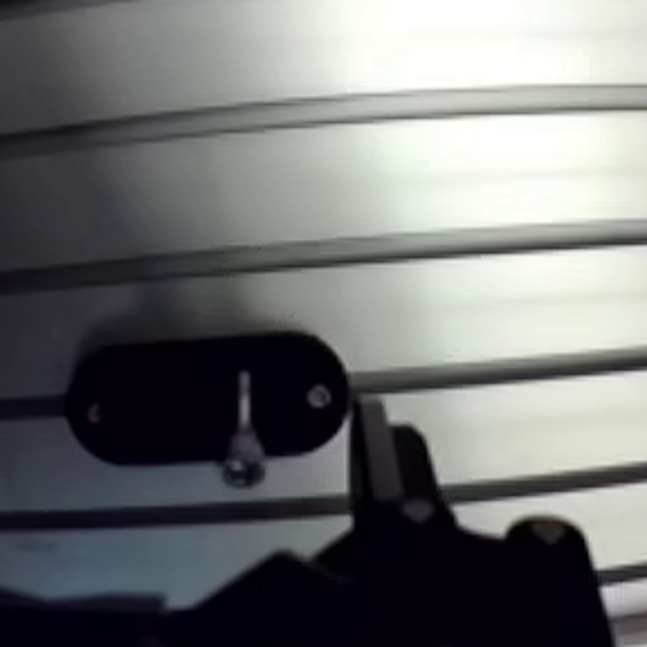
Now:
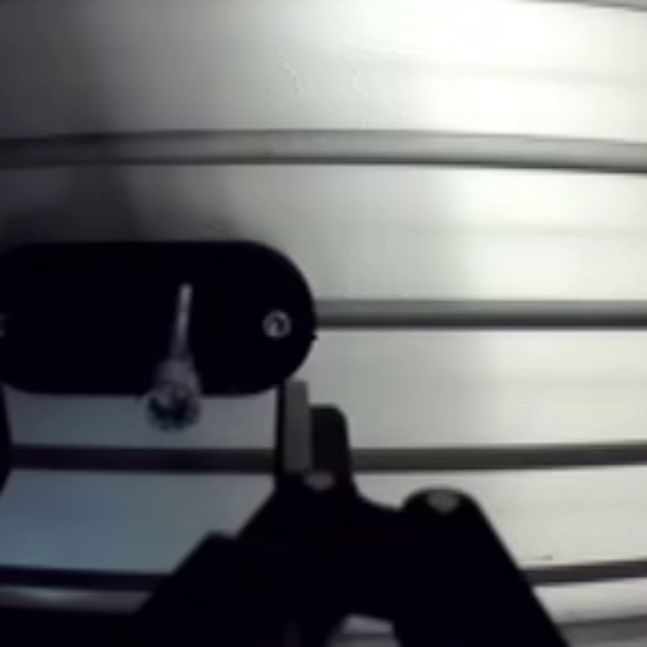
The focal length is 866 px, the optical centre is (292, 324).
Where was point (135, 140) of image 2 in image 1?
[193, 257]
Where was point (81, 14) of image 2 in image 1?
[141, 158]
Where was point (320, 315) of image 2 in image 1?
[353, 386]
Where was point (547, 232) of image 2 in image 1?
[532, 302]
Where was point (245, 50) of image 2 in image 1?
[276, 179]
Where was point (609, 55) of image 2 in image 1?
[572, 152]
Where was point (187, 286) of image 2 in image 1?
[245, 372]
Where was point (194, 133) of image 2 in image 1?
[239, 249]
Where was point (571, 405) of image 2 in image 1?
[566, 439]
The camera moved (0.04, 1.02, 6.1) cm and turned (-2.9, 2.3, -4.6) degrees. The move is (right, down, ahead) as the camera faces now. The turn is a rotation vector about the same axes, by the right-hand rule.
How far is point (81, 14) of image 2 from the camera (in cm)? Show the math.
Same point in image 1: (141, 158)
Lens distortion: too large to triangulate
Depth by eye ≈ 22.6 cm
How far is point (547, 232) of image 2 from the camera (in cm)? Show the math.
Same point in image 1: (532, 302)
Lens distortion: too large to triangulate
Depth by eye ≈ 25.0 cm
